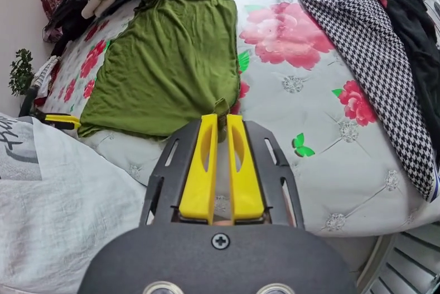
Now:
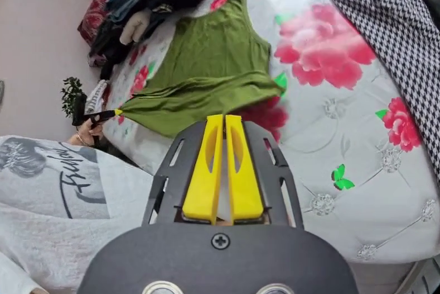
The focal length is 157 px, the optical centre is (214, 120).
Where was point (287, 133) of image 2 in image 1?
[247, 104]
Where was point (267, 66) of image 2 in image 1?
[231, 44]
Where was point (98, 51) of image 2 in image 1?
[56, 23]
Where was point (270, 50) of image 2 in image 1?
[236, 32]
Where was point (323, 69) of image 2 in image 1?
[284, 51]
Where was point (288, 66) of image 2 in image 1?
[251, 46]
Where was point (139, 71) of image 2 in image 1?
[94, 46]
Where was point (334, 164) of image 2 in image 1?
[294, 133]
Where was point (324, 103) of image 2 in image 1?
[284, 79]
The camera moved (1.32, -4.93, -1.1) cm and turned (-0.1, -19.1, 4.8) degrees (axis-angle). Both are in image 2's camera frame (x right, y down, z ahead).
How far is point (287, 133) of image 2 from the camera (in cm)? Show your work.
Same point in image 1: (247, 104)
Lens distortion: too large to triangulate
Estimated depth ≈ 20.6 cm
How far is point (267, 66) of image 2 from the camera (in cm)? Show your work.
Same point in image 1: (231, 44)
Lens distortion: too large to triangulate
Estimated depth ≈ 24.8 cm
